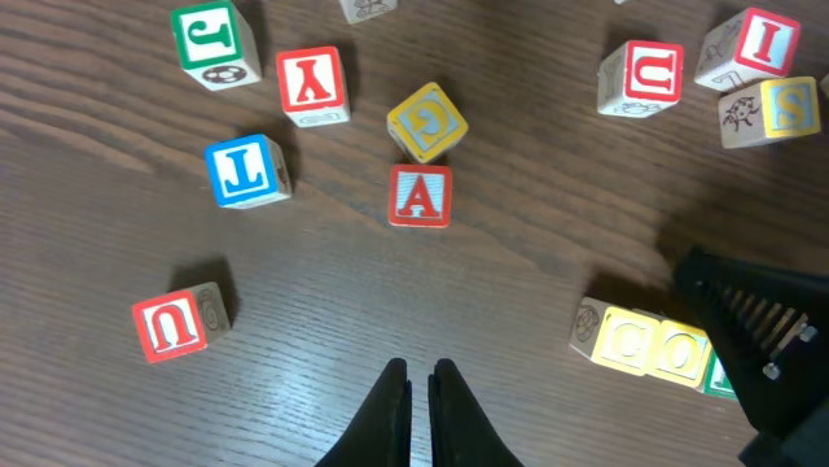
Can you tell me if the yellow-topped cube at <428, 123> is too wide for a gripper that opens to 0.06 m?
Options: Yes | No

No

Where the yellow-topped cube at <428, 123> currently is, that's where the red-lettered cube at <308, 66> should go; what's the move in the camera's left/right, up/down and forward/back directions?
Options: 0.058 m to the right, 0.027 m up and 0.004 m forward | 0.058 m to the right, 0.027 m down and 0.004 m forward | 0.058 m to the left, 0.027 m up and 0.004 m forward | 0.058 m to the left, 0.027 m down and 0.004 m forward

0.058 m to the right, 0.027 m down and 0.004 m forward

